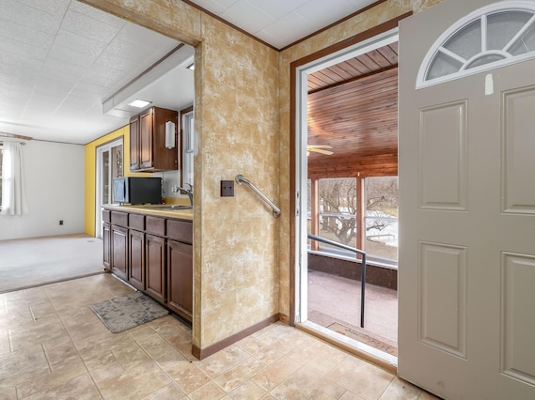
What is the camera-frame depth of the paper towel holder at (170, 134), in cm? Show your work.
Edges: (170, 120), (170, 149)
Physical size parallel to the image plane ≈ 38.4 cm
Size in the image = 149 - 120 = 29 px
Focal length ≈ 270 px
Distance from the camera = focal length × physical size / size in the image = 270 × 38.4 / 29 = 357.5 cm
